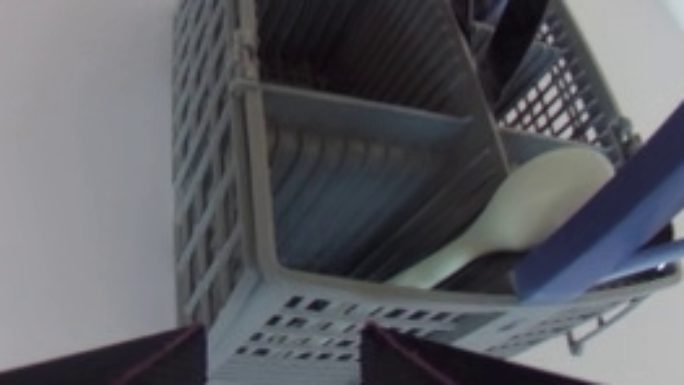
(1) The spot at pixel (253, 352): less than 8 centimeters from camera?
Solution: No
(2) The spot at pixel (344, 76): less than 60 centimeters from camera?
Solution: Yes
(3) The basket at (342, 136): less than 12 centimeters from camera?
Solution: No
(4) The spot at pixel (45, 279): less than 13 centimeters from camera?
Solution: No
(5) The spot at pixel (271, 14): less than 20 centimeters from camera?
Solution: No
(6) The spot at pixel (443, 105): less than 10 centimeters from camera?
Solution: No
